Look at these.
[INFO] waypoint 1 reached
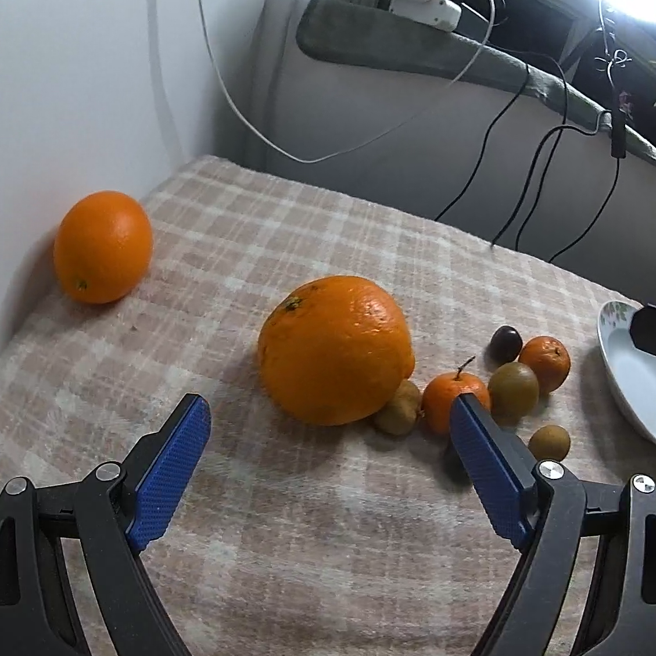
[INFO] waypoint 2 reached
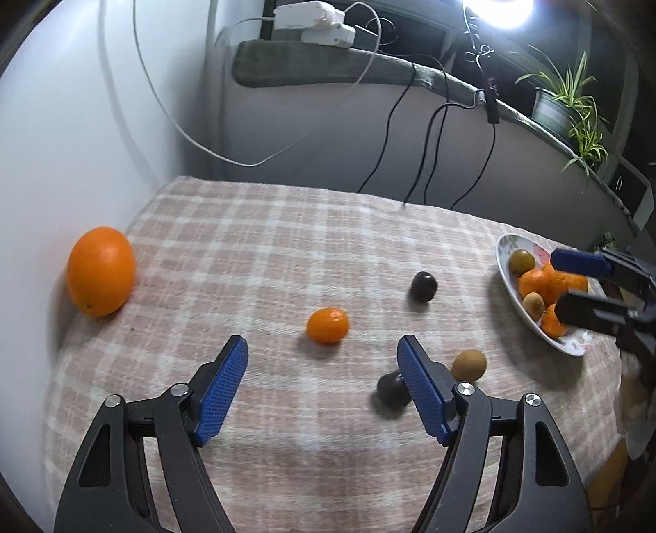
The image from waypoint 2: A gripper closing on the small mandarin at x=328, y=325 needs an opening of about 29mm.
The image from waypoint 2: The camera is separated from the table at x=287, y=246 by 229mm.
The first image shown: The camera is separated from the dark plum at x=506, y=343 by 219mm.
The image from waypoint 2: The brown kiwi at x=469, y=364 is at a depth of 149mm.
